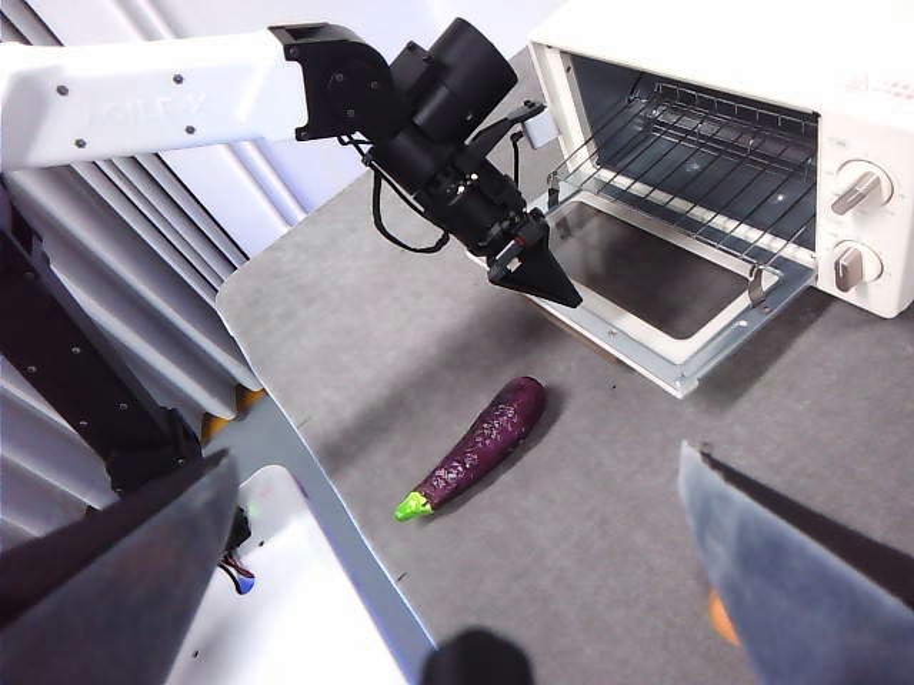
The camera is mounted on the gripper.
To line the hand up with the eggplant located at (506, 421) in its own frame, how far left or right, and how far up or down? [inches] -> It's 1.3 in right and 7.7 in down in the gripper's frame.
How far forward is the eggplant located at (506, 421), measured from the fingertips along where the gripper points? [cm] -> Estimated 37.7 cm.
